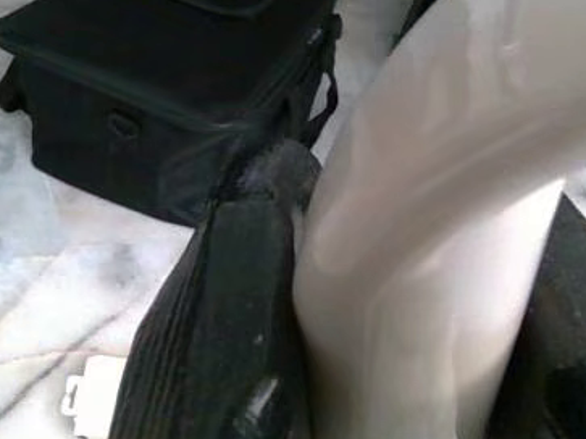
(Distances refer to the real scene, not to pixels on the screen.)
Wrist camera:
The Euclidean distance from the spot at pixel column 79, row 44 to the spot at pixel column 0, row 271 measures 32 cm.
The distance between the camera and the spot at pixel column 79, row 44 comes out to 81 cm.
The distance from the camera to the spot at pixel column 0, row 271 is 86 cm.
